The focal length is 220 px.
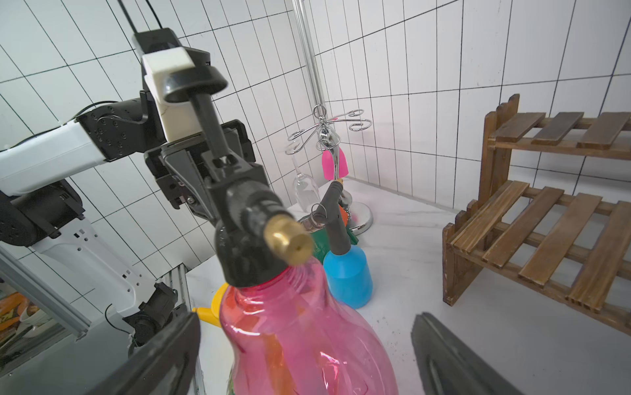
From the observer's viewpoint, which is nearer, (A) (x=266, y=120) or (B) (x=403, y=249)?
(B) (x=403, y=249)

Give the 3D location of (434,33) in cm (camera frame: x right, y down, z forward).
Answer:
(29.4, -34.9, 50.2)

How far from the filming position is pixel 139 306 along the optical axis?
431 millimetres

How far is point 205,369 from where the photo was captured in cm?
46.4

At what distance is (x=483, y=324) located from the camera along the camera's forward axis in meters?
0.38

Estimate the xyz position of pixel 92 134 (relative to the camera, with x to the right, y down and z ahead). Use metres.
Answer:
(-0.299, -0.082, 0.307)

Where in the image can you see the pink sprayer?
[300,328]

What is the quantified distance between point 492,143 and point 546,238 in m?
0.15

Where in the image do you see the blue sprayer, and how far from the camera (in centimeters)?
[349,276], 43.0 centimeters

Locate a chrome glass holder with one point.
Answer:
[327,136]

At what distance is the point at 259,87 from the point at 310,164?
0.36 meters

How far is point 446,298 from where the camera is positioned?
0.42 m

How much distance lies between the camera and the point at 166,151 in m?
0.20

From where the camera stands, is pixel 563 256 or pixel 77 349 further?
pixel 77 349

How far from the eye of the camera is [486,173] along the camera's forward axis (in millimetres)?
375

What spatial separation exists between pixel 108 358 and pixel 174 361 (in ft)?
2.43

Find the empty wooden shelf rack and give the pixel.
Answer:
(546, 232)

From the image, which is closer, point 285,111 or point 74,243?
point 74,243

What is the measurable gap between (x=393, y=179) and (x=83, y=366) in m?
1.04

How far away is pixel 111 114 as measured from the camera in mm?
294

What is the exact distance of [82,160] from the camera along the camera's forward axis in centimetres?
32.0
